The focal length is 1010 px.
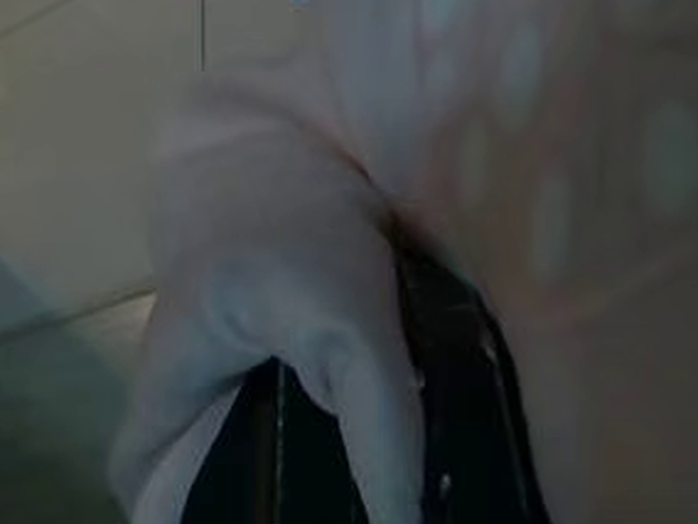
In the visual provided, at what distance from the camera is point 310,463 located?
70 millimetres

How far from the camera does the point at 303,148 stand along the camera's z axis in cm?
10.8

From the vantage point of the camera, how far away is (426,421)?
7.1 cm

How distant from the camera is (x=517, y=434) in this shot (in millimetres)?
75

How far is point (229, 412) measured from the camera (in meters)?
0.080

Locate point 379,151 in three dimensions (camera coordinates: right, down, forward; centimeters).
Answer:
(0.3, -1.2, 10.7)

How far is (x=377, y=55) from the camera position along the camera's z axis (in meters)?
0.113

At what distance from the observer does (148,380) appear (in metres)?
0.091

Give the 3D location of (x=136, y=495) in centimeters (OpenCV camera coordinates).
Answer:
(-1.9, 2.1, 9.1)

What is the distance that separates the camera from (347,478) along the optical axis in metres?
0.069

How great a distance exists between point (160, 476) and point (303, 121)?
4.7 centimetres

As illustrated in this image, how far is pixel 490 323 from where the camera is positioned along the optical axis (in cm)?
8.1

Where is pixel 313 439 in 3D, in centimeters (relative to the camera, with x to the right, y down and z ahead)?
(-0.3, 1.2, 7.1)
